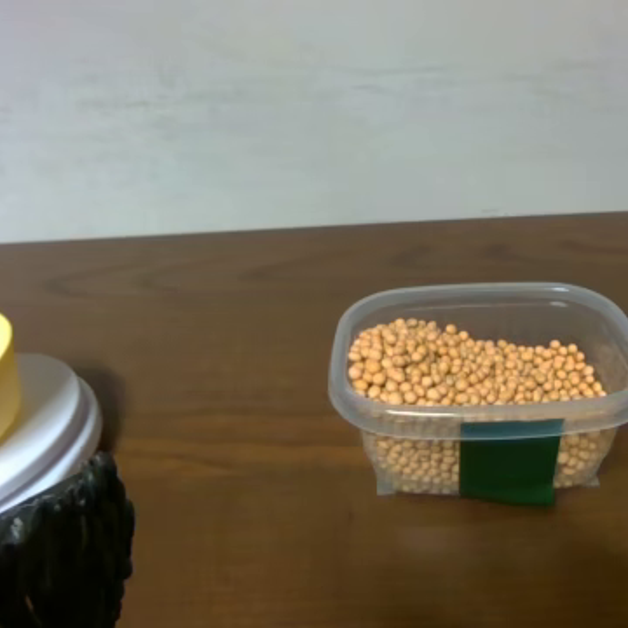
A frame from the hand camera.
**Is the white scale at pixel (49, 442) rightward of where the gripper currently is? Write 1 for yes and 0 for no.**
0

**how far ahead of the gripper tips is the white scale at pixel (49, 442) along its axis
Reply in plain English.**
Around 0.170 m forward.

